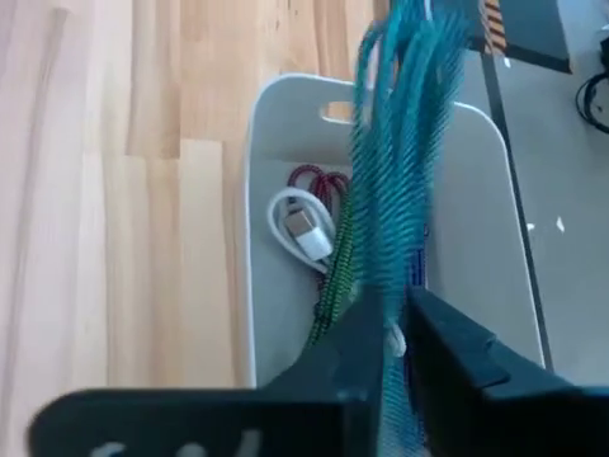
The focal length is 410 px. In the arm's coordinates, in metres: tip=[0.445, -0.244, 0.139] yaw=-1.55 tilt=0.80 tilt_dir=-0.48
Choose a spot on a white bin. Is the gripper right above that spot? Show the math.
White bin: at (490, 217)
Where the gripper would land: (267, 335)
Gap right in the image ≈ 0.102 m
Gap up in the image ≈ 0.062 m
Image right, in the arm's axes = (cos(yaw), sin(yaw)) = (cos(-1.55), sin(-1.55)) = (0.021, -1.000)
Image up, in the arm's axes = (-sin(yaw), cos(yaw)) = (1.000, 0.021)
Move = gap right · image right + gap up · image up = 0.102 · (0.021, -1.000) + 0.062 · (1.000, 0.021) = (0.064, -0.101) m
Goal = tip + move = (0.445, -0.244) + (0.064, -0.101) = (0.509, -0.345) m
Distance to move = √(0.064² + (-0.101)²) = 0.120 m
Lined up (within 0.02 m)? 0.120 ≥ 0.02, so no
